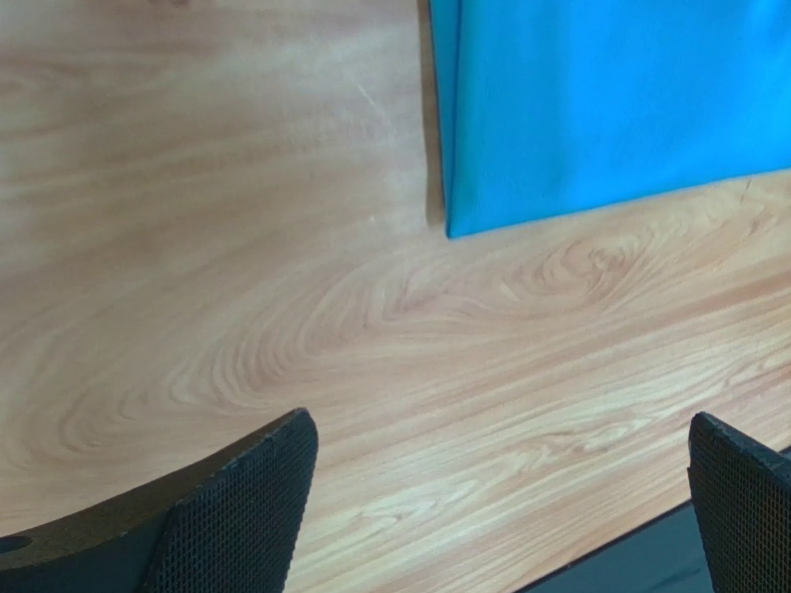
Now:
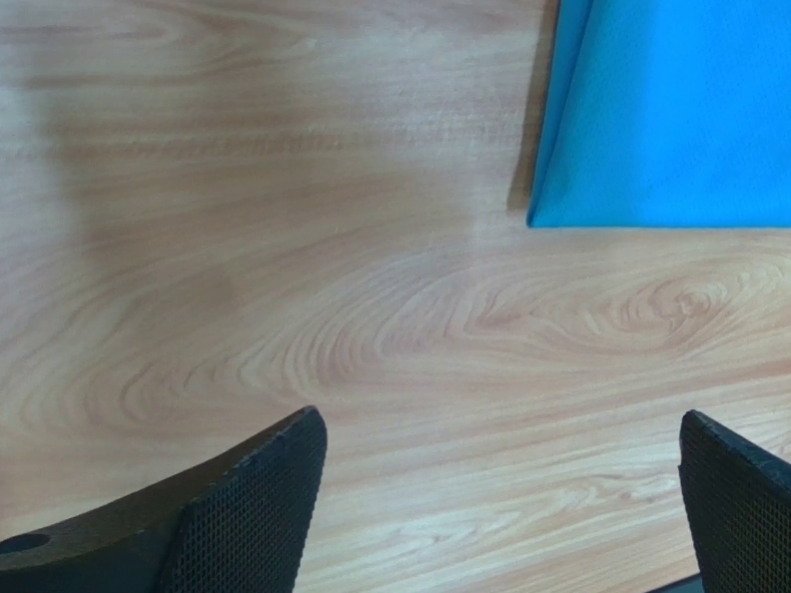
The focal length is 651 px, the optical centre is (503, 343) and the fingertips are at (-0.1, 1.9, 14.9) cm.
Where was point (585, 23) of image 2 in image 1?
[459, 26]
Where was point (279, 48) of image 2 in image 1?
[140, 83]
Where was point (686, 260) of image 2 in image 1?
[592, 218]
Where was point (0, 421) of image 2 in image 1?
out of view
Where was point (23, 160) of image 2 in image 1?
out of view
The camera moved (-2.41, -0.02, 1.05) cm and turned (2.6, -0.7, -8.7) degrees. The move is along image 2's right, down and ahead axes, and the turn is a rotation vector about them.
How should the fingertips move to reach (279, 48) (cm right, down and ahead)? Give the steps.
In image 1: (140, 83)
Lens distortion: small
With the camera's turn undone = (140, 83) rotated by (-2.6, 0.7, 8.7) degrees = (197, 68)
Parallax in x = 197 − 279 = -82 px
Pixels from centre = 197 − 503 = -306 px
Depth = (focal length × move right − pixels from centre × move ahead) ÷ parallax = (651 × (-2.41) − (-306) × 1.05) ÷ (-82) = (-1568.91 − (-321.3)) ÷ (-82) = -1247.61 ÷ (-82) = 15.2 cm
Right of the camera = (x − centre x) × depth ÷ focal length = (279 − 503) × 15.2 ÷ 651 = -5.2 cm
Down from the camera = (y − centre y) × depth ÷ focal length = (48 − 343) × 15.2 ÷ 651 = -6.9 cm
Offset = (right, down, depth) − fingertips = (-5.2, -6.9, 15.2) − (-0.1, 1.9, 14.9) = (-5.1, -8.8, 0.3) cm
Is that point where the fingertips would close? no
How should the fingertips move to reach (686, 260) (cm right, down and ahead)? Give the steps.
In image 1: (592, 218)
Lens distortion: small
With the camera's turn undone = (592, 218) rotated by (-2.6, 0.7, 8.7) degrees = (615, 263)
Parallax in x = 615 − 686 = -71 px
Pixels from centre = 615 − 503 = 112 px
Depth = (focal length × move right − pixels from centre × move ahead) ÷ parallax = (651 × (-2.41) − 112 × 1.05) ÷ (-71) = (-1568.91 − 117.6) ÷ (-71) = -1686.51 ÷ (-71) = 23.8 cm
Right of the camera = (x − centre x) × depth ÷ focal length = (686 − 503) × 23.8 ÷ 651 = 6.7 cm
Down from the camera = (y − centre y) × depth ÷ focal length = (260 − 343) × 23.8 ÷ 651 = -3.0 cm
Offset = (right, down, depth) − fingertips = (6.7, -3.0, 23.8) − (-0.1, 1.9, 14.9) = (6.8, -4.9, 8.9) cm
Is that point where the fingertips would close? no
